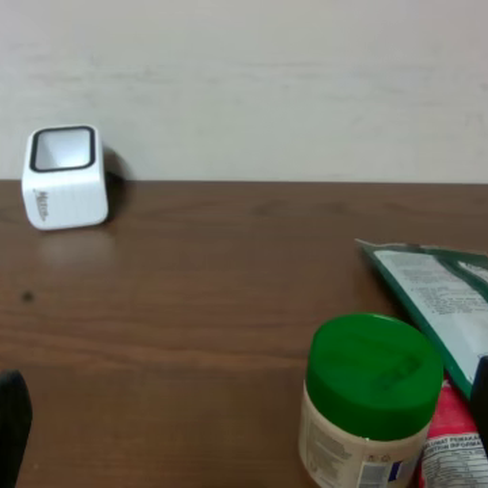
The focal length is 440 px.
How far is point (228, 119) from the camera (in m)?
0.57
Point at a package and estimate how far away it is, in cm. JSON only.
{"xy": [481, 319], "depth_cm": 29.6}
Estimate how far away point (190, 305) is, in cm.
38.5
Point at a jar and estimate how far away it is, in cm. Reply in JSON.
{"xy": [373, 373], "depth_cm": 20.8}
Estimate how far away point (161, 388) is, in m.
0.31
